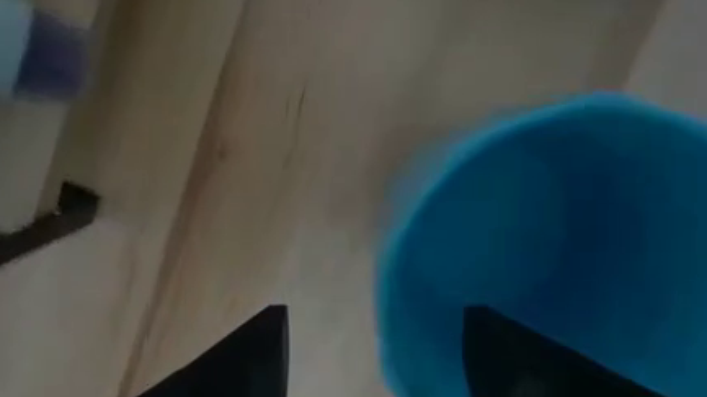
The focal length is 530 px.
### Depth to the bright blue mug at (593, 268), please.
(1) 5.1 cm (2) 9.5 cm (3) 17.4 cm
3

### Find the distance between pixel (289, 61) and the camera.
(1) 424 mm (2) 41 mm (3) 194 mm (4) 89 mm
3

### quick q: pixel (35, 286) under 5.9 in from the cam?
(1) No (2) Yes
1

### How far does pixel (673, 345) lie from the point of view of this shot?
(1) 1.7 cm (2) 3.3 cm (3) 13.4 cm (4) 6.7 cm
3

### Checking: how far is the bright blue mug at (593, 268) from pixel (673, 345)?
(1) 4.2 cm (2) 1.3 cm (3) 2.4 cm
1

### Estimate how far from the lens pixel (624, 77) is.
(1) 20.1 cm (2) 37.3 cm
1

